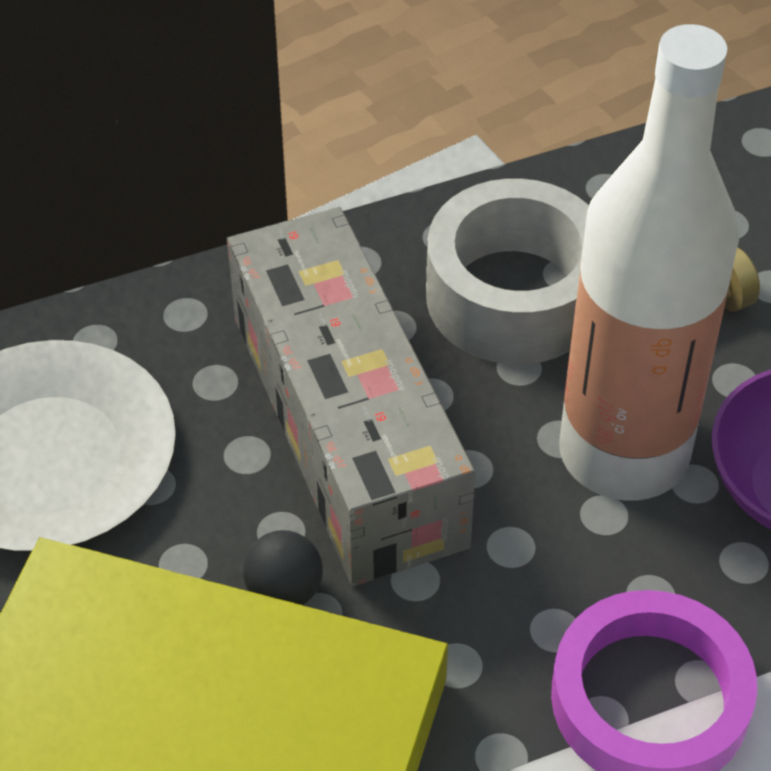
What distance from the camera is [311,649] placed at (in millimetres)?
926

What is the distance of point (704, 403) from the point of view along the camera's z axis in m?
1.07

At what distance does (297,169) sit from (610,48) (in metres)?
0.49

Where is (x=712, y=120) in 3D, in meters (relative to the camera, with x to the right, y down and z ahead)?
(0.151, -0.122, 0.841)

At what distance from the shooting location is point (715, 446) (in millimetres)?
1004

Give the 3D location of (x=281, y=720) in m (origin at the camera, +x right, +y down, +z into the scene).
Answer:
(-0.051, 0.166, 0.901)

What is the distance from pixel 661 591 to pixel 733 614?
48 mm

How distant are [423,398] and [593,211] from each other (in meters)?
0.15

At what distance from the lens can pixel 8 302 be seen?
4.957 feet

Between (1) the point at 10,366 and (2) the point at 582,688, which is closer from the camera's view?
(2) the point at 582,688

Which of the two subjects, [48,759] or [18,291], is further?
[18,291]

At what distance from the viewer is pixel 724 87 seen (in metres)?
2.51

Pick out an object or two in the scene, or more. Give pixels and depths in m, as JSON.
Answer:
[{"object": "ball", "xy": [283, 567], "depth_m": 0.954}]

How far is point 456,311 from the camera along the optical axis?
1075mm

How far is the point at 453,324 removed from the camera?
1086mm

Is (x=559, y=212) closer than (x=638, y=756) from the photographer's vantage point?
No

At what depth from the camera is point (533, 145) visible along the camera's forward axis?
2439 millimetres

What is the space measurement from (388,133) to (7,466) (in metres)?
1.48
